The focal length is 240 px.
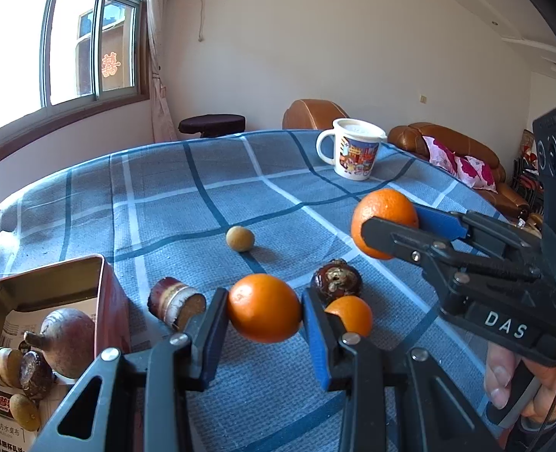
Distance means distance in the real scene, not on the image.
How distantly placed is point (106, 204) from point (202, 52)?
2395 mm

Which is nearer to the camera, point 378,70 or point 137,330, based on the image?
point 137,330

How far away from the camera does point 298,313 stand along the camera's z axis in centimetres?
10.7

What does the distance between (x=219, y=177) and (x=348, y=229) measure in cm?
21.0

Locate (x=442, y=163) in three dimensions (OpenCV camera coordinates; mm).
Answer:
(1583, -614, 1798)

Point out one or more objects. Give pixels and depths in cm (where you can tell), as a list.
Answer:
- bigger orange (385, 213): 13.0 cm
- open tin (97, 276)

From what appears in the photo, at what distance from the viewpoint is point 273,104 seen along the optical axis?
219.5 centimetres

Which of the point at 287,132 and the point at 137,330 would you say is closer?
the point at 137,330

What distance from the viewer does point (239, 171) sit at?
1.224 feet

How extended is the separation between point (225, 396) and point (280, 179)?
1.075ft

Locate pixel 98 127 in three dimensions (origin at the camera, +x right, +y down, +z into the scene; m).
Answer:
(-1.224, -0.702, 1.162)

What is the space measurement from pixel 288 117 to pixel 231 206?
5.620 feet

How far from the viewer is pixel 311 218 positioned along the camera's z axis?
288 millimetres

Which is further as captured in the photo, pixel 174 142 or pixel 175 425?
pixel 174 142

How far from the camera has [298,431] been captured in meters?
0.10

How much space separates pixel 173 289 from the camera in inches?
5.74

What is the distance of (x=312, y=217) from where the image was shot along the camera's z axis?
0.947 feet

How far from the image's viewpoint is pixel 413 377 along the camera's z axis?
54 millimetres
